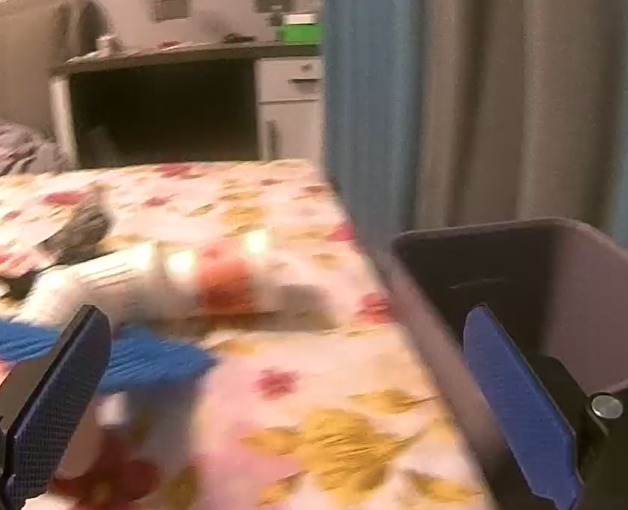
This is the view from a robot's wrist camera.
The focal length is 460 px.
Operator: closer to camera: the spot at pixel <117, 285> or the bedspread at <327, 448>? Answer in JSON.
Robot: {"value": "bedspread at <327, 448>"}
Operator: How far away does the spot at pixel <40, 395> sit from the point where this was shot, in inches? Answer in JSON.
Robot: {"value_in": 2.9}
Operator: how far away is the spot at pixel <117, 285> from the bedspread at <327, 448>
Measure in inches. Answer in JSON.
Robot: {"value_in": 7.5}
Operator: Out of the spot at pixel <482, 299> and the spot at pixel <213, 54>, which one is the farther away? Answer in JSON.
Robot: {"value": "spot at pixel <213, 54>"}
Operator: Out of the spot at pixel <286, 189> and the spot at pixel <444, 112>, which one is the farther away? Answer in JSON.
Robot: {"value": "spot at pixel <286, 189>"}
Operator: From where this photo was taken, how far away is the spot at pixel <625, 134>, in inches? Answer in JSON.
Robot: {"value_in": 14.6}
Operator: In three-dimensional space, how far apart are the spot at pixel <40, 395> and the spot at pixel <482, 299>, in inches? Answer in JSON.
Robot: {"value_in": 17.2}
